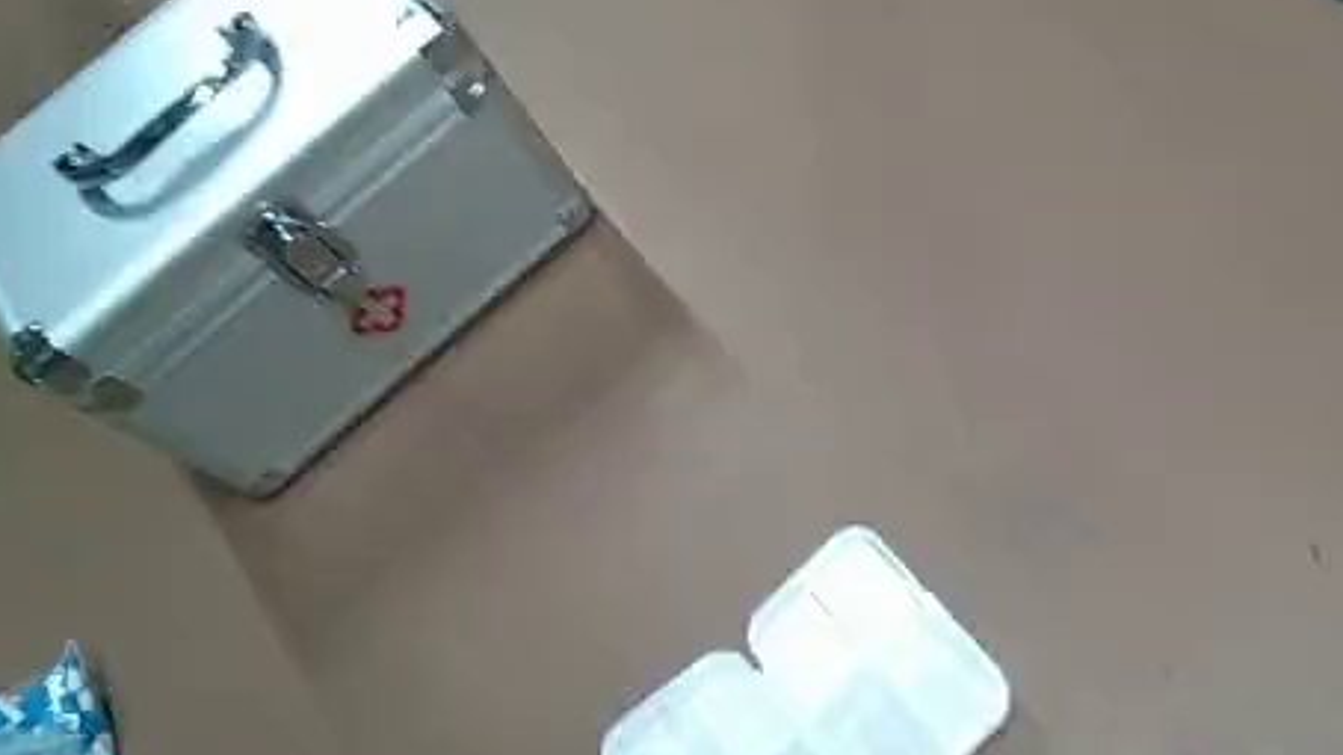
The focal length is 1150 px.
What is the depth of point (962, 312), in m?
0.559
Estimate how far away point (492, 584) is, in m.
0.568
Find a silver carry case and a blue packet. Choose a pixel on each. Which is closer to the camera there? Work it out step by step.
Silver carry case: pixel (258, 190), depth ≈ 50.3 cm
Blue packet: pixel (7, 744), depth ≈ 56.2 cm
Comparison: 50.3 < 56.2
Answer: silver carry case
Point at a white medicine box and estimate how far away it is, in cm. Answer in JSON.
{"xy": [809, 732], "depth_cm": 48.0}
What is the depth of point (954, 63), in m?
0.623
